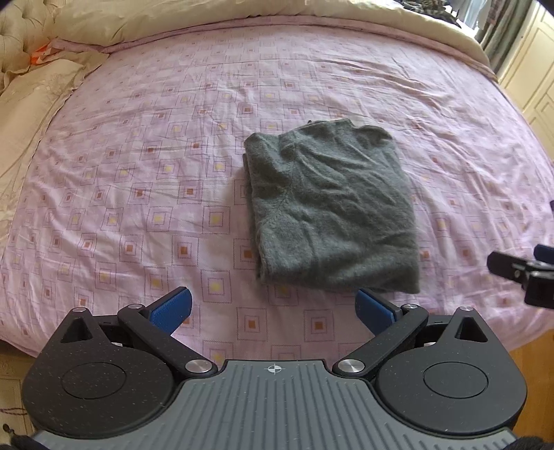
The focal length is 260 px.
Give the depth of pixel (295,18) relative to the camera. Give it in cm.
59.2 centimeters.
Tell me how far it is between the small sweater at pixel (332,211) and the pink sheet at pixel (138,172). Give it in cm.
29.5 centimeters.
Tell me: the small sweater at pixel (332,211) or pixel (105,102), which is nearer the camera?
The small sweater at pixel (332,211).
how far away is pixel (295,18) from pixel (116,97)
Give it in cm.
56.9 centimeters.
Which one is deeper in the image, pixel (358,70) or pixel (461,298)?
Pixel (358,70).
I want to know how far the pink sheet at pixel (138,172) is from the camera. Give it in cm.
35.8 centimeters.
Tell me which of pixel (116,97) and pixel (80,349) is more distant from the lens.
Pixel (116,97).
